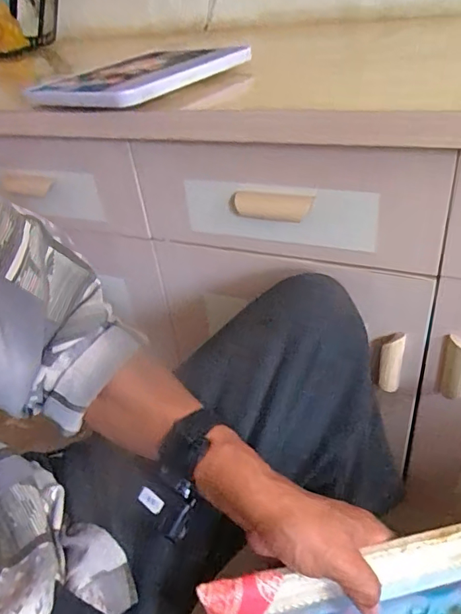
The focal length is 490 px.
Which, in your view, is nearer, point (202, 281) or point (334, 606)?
point (334, 606)

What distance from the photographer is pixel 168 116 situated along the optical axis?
1.812 feet

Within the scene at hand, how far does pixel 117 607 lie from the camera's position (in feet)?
1.281

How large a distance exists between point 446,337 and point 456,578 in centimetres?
28.3

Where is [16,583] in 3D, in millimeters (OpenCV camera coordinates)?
(-141, 182, 320)

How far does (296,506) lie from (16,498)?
21.8 centimetres

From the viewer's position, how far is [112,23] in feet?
3.888

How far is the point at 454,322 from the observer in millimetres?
576

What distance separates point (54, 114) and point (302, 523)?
0.561 metres

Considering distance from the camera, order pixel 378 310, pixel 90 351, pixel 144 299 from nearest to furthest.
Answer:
1. pixel 90 351
2. pixel 378 310
3. pixel 144 299

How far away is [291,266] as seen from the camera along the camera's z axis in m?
0.627

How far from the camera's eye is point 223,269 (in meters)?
0.680

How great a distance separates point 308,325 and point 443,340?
0.684ft

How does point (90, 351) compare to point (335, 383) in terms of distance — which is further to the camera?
point (335, 383)

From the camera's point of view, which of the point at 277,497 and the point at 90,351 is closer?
the point at 277,497

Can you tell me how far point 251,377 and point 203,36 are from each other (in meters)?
0.849

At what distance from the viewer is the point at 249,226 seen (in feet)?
2.016

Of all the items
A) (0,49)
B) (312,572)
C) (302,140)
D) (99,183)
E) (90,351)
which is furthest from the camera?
(0,49)

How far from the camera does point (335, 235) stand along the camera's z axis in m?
0.573

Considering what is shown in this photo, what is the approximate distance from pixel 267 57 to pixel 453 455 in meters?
0.809

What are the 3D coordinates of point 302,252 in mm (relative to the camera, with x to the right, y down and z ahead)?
(90, -68, 605)

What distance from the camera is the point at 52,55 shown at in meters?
1.122

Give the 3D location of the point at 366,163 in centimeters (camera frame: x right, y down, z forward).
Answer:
(13.8, -14.6, 49.4)
